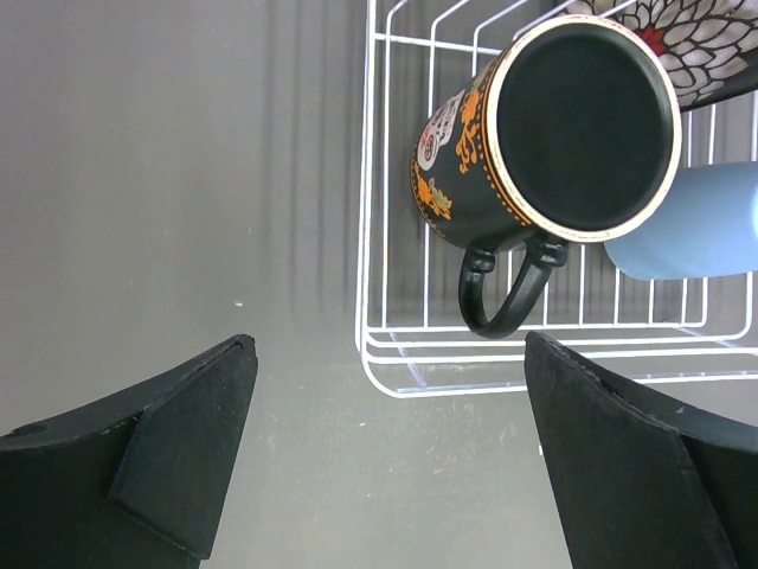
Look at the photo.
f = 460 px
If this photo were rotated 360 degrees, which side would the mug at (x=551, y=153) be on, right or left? right
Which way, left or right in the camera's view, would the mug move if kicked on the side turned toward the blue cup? left
